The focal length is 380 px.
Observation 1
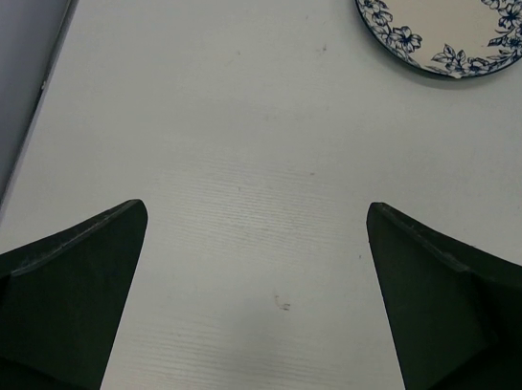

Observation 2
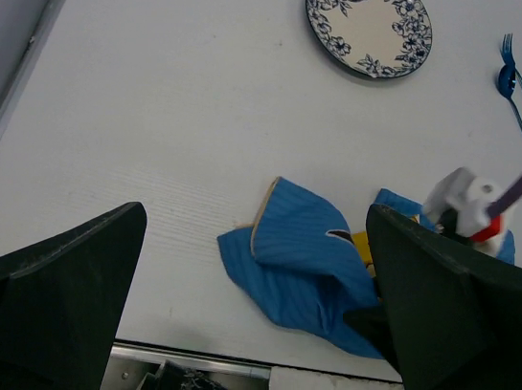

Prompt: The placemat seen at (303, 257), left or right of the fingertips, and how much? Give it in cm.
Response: right: 3.9 centimetres

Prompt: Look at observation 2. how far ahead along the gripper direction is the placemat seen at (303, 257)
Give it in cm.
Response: approximately 9.1 centimetres

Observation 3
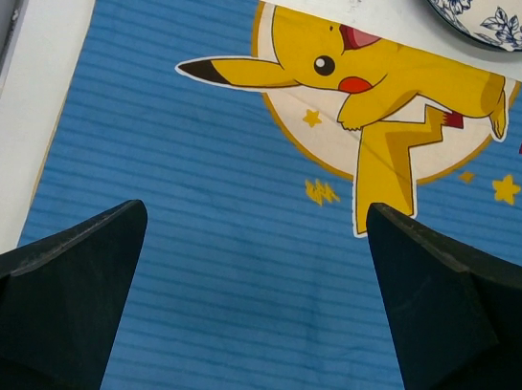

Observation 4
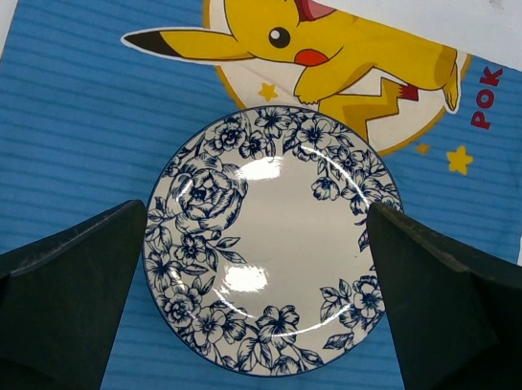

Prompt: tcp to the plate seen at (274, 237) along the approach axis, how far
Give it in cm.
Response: approximately 7.1 centimetres

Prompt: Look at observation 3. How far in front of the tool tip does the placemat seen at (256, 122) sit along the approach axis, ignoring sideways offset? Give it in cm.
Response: approximately 15.5 centimetres

